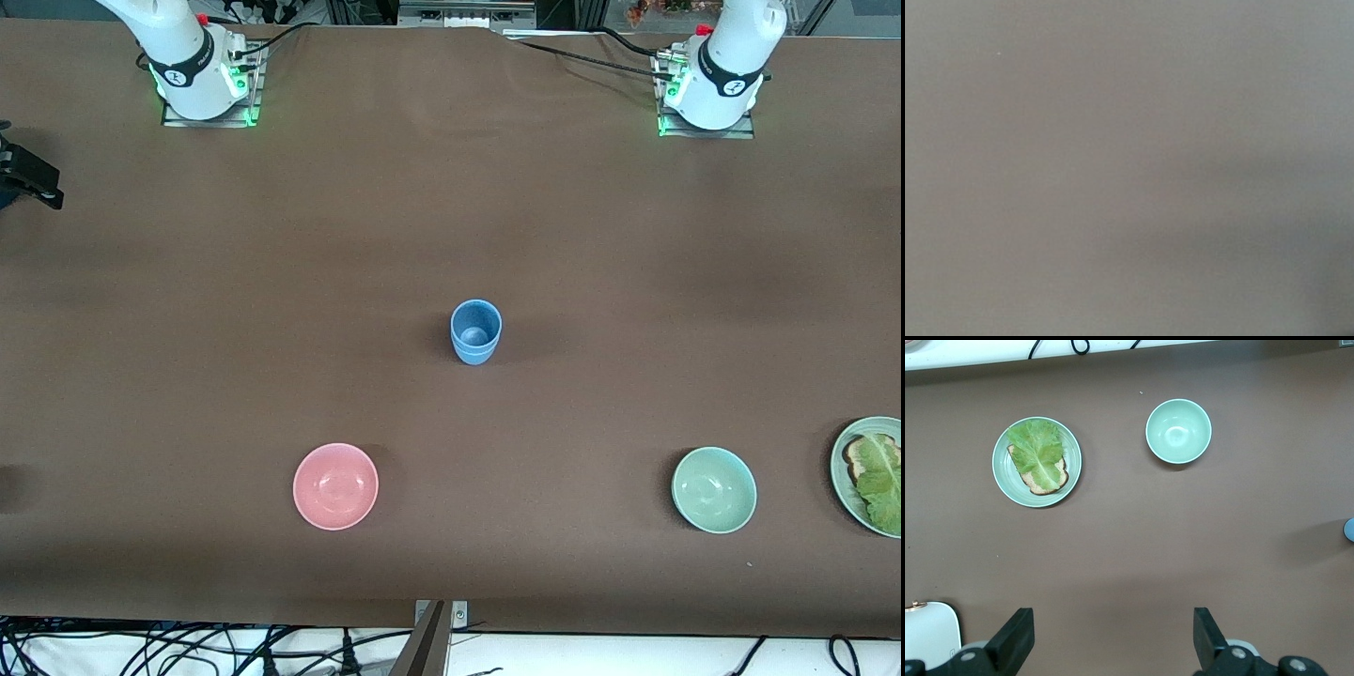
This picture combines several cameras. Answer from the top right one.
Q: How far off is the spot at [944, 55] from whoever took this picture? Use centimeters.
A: 53.7cm
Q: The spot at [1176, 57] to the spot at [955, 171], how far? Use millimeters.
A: 264mm
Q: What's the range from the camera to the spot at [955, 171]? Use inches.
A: 22.4in
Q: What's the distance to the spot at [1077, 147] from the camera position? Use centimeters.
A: 58.1cm
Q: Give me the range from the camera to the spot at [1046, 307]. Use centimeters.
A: 62.4cm
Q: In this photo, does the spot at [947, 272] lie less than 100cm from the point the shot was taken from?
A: yep
